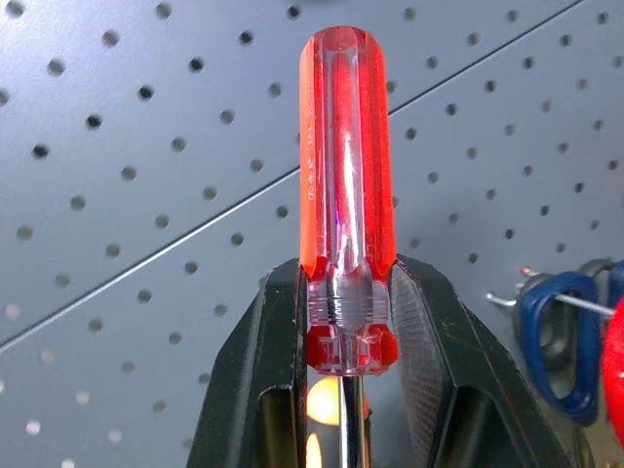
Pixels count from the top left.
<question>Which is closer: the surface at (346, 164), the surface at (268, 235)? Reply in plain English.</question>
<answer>Looks like the surface at (346, 164).</answer>
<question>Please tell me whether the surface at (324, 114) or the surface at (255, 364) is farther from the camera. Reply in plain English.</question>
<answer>The surface at (324, 114) is more distant.</answer>
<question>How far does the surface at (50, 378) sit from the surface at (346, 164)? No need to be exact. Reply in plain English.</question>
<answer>About 7 in apart.</answer>
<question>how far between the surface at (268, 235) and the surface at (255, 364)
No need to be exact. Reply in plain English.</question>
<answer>Around 5 in.</answer>
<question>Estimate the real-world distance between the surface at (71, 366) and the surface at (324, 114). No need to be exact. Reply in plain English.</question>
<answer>It's about 6 in.</answer>
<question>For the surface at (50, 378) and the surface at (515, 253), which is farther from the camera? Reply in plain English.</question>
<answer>The surface at (515, 253) is more distant.</answer>
